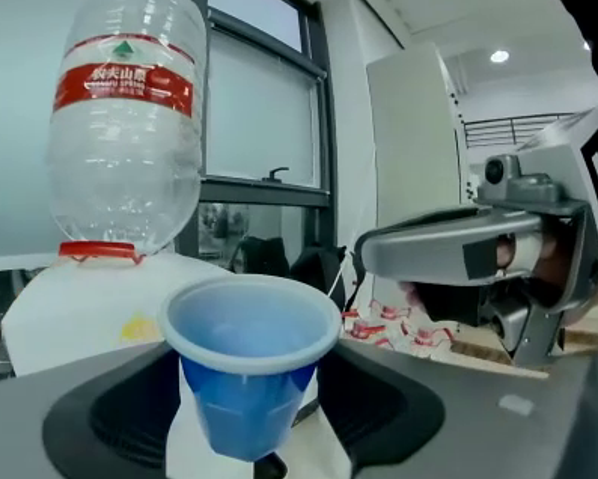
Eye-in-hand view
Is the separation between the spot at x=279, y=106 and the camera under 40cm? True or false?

false

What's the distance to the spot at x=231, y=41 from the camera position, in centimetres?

Around 84.4cm.

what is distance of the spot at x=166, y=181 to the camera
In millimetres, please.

Close to 253mm.

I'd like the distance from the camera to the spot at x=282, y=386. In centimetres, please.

I'd say 6.7cm.

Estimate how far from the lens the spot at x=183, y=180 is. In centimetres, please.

The spot at x=183, y=180 sits about 28.1cm away.

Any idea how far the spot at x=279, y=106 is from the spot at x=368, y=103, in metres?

About 0.511m apart.

